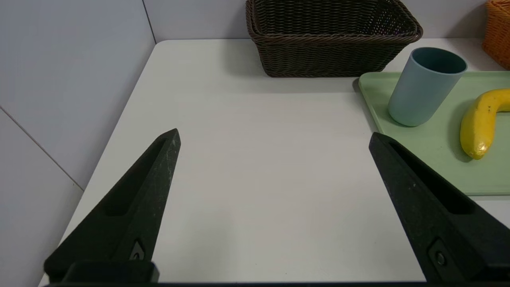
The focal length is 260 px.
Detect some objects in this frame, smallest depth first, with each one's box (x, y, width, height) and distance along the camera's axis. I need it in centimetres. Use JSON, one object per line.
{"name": "blue-green cup", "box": [388, 47, 79, 79], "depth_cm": 33.8}
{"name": "yellow banana", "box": [460, 89, 50, 71], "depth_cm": 36.2}
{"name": "green tray", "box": [359, 71, 151, 124], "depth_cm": 39.0}
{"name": "dark brown wicker basket", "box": [246, 0, 177, 77], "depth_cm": 40.9}

